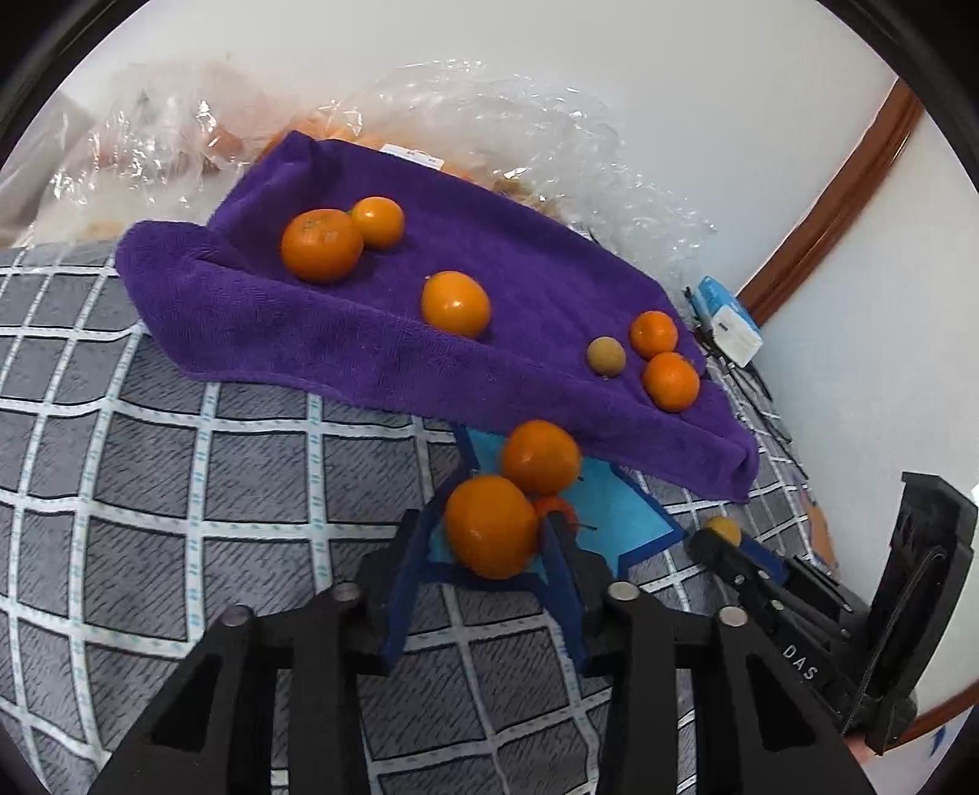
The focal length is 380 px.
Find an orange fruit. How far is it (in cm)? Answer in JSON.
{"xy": [491, 523], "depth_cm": 11.5}
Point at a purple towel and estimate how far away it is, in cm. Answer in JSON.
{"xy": [212, 291], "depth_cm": 9.5}
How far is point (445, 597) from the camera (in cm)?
11.5
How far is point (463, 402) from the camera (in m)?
0.148
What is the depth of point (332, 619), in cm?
6.5
